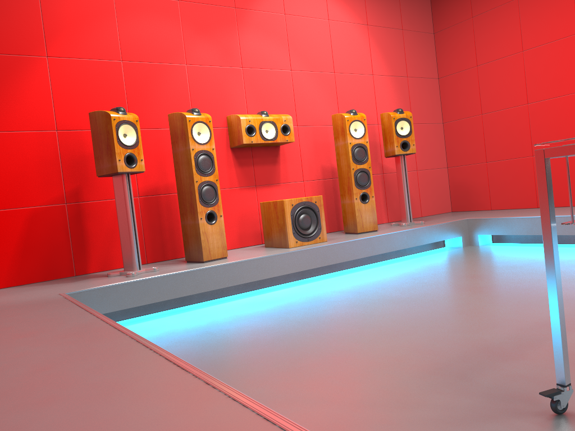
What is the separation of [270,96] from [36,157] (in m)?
1.95

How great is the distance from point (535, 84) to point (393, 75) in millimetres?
1342

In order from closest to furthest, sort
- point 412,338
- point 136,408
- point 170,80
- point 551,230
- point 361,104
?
point 136,408 → point 551,230 → point 412,338 → point 170,80 → point 361,104

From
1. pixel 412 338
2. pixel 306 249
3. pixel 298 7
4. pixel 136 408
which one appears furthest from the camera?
pixel 298 7

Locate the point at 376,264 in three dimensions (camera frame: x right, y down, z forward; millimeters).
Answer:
(724, 400, 4053)

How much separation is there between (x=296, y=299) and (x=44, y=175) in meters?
1.88

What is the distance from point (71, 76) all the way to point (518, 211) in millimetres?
3982

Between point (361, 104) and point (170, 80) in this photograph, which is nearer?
point (170, 80)

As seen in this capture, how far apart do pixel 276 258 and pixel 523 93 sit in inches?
121

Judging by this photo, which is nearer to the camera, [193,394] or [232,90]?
[193,394]

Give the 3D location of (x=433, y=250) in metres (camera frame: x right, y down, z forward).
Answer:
(1.31, 0.32, 4.49)

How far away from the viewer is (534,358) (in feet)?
5.43

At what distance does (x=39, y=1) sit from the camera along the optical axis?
11.0ft

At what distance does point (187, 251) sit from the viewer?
3.47 metres

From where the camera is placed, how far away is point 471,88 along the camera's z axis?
206 inches

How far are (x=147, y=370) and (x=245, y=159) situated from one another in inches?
122

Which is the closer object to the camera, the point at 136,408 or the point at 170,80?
the point at 136,408

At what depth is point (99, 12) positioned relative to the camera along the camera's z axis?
3.56 meters

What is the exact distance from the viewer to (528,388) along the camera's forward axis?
1.44m

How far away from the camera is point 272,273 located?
11.0ft

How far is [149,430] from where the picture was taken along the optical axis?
2.85 ft

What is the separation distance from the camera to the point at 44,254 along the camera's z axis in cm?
332

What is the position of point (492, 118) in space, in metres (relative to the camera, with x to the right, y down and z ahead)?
(2.09, -0.99, 5.07)
